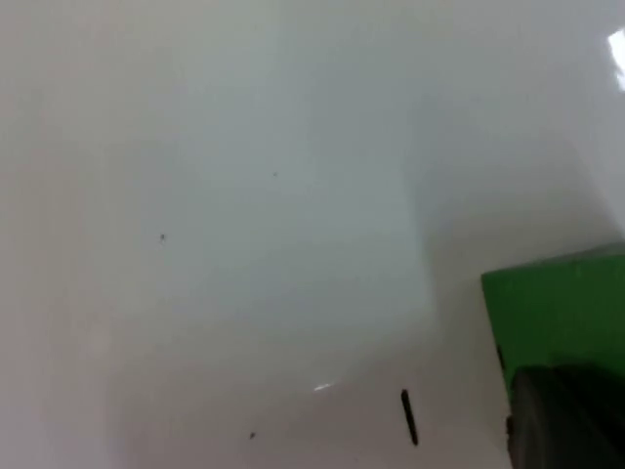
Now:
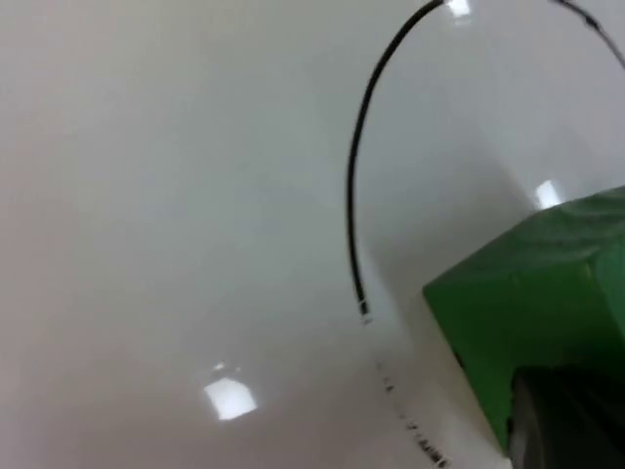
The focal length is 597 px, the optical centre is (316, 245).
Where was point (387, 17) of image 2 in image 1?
out of view
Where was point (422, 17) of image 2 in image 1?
out of view
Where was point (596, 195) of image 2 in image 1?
out of view
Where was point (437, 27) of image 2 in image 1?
out of view
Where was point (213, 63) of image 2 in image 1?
out of view
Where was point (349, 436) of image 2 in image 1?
out of view
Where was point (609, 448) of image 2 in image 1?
on the gripper
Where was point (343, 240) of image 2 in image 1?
out of view
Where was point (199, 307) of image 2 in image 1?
out of view
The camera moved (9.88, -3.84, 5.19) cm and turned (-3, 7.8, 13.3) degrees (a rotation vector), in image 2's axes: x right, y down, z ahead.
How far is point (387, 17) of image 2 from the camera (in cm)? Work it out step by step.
In image 1: out of view, so can't triangulate
Depth by eye ≈ 16.5 cm
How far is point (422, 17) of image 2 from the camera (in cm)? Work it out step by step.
In image 1: out of view, so can't triangulate
Depth by eye ≈ 17.1 cm
